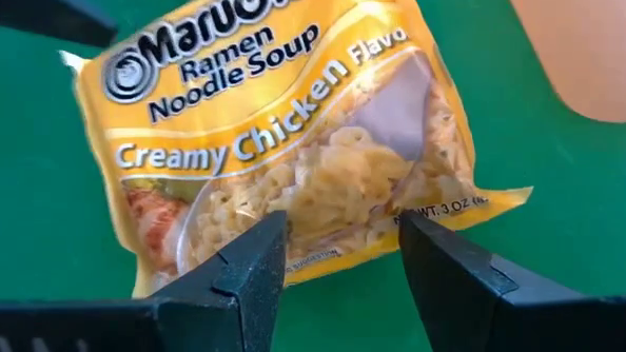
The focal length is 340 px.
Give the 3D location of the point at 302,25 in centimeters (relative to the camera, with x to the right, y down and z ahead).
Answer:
(-0.3, -5.1, 11.5)

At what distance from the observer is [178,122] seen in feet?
0.402

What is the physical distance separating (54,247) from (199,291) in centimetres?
15.2

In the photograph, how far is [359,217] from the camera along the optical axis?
11.0 cm

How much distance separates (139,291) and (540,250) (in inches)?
5.80

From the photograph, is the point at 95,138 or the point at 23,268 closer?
the point at 95,138

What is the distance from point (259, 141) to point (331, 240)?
4.1 centimetres

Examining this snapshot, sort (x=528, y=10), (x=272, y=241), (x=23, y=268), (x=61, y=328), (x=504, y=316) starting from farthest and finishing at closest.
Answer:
(x=23, y=268) → (x=528, y=10) → (x=272, y=241) → (x=504, y=316) → (x=61, y=328)

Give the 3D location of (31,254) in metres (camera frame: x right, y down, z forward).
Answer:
(-0.140, 0.039, 0.171)

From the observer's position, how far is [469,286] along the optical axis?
0.066 meters

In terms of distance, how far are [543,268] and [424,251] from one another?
0.065 meters

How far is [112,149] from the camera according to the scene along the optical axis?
4.92 inches

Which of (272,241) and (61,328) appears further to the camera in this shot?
(272,241)

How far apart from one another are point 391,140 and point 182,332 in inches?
3.17

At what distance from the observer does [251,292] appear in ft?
0.228

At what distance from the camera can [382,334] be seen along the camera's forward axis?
0.423 feet

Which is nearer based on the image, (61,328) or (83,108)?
(61,328)

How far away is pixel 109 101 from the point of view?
126mm

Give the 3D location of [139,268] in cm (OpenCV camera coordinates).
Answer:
(-6.3, 3.4, 12.6)

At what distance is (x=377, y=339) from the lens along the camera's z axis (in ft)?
0.423

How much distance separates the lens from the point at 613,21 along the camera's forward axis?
126mm

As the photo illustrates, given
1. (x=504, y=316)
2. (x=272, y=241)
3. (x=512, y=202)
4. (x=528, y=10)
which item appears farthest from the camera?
(x=528, y=10)

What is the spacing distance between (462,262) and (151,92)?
0.382 ft
